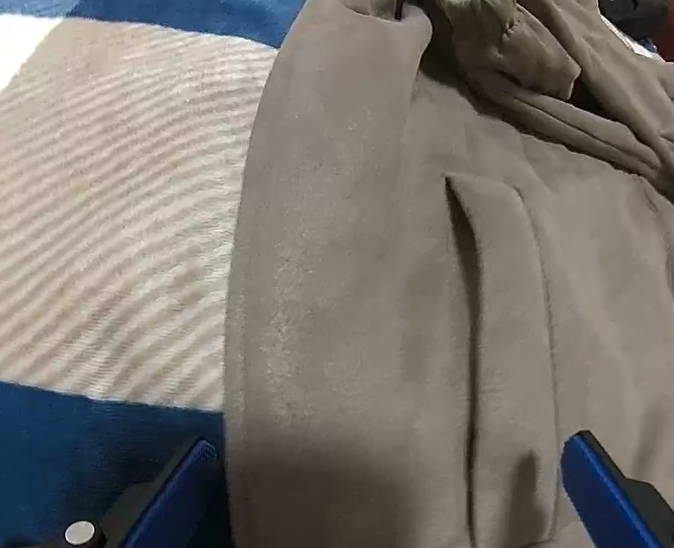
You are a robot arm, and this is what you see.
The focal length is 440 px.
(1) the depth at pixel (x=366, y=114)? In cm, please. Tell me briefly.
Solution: Along the camera's viewing axis, pixel (x=366, y=114) is 15.3 centimeters out.
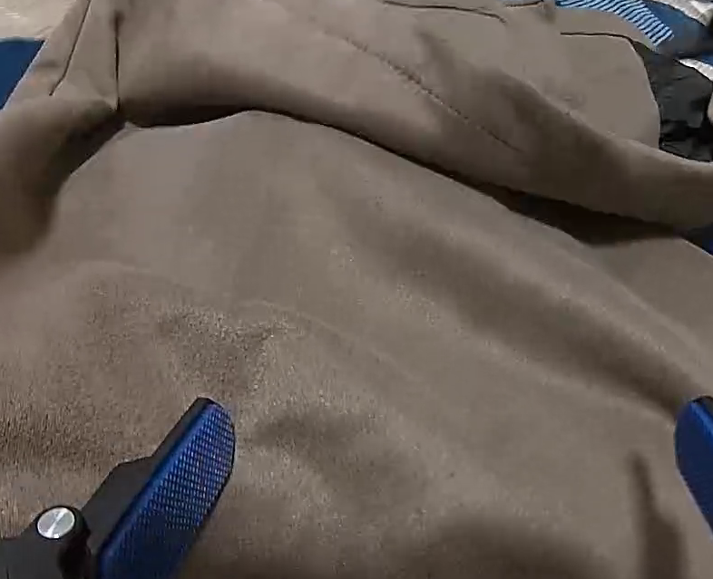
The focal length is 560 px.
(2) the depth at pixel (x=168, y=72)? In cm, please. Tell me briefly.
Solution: Along the camera's viewing axis, pixel (x=168, y=72) is 17.9 centimeters out.
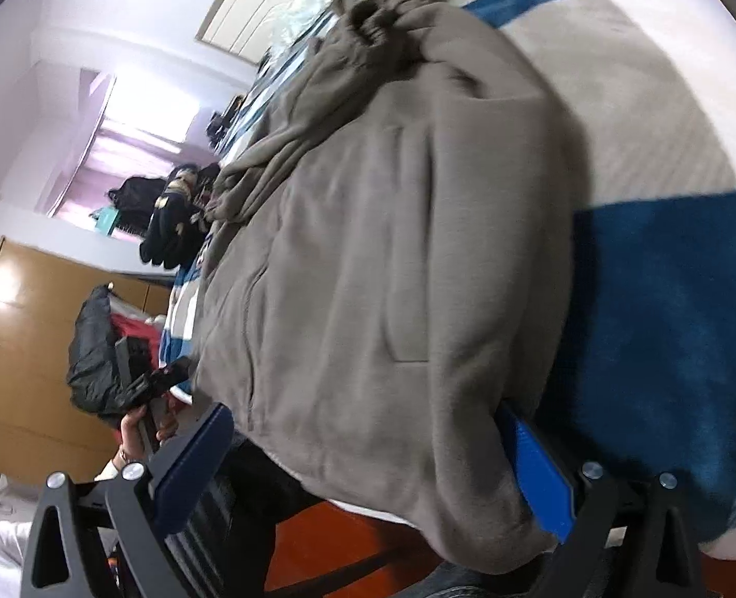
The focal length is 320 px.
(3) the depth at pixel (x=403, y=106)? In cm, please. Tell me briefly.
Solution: Along the camera's viewing axis, pixel (x=403, y=106) is 19.8 centimeters out.
